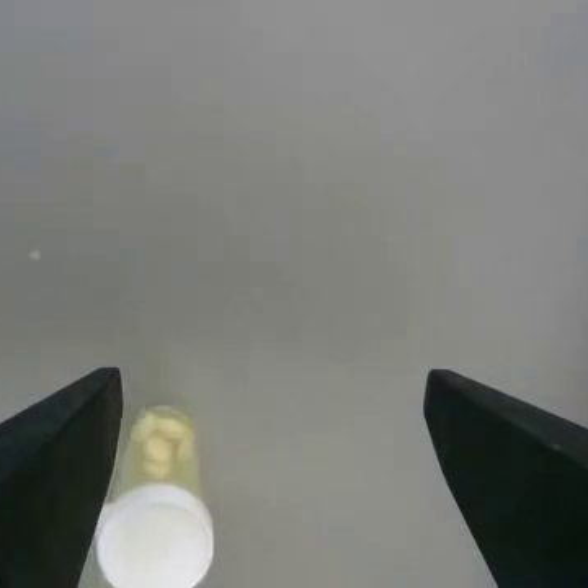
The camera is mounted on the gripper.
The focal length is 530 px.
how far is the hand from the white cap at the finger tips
41 mm.
